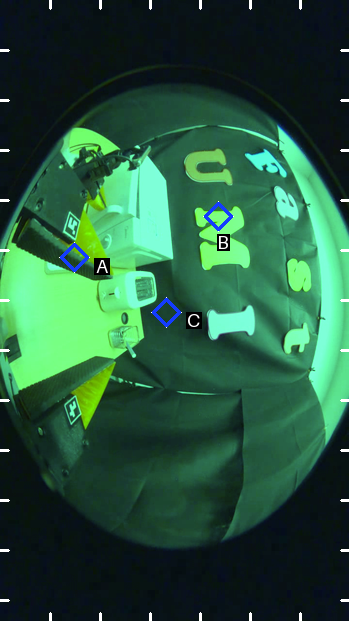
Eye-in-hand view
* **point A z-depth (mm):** 76
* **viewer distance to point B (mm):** 706
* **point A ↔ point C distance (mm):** 812
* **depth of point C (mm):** 886
